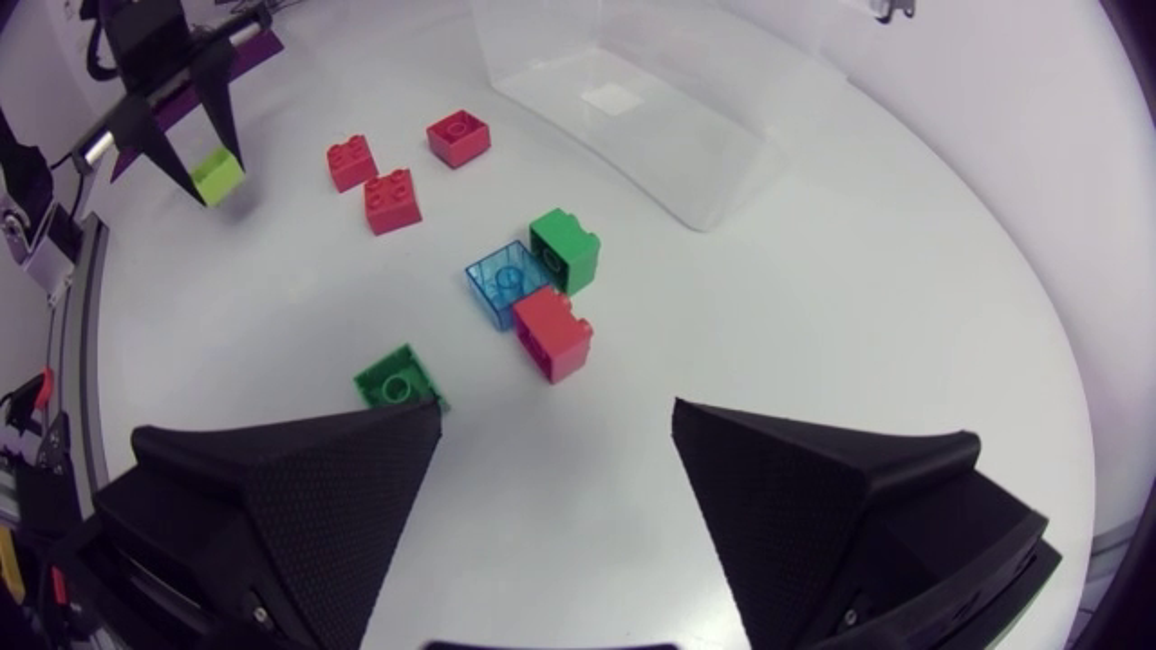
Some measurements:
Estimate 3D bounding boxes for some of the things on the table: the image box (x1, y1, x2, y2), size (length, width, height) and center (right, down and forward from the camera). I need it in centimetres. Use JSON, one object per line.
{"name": "red toy brick", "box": [513, 287, 592, 385], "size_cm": [3.3, 2.3, 3.2], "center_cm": [-1.2, 0.7, 18.6]}
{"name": "red toy brick", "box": [365, 170, 421, 235], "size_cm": [3.1, 3.0, 2.3], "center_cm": [-11.2, -7.3, 22.4]}

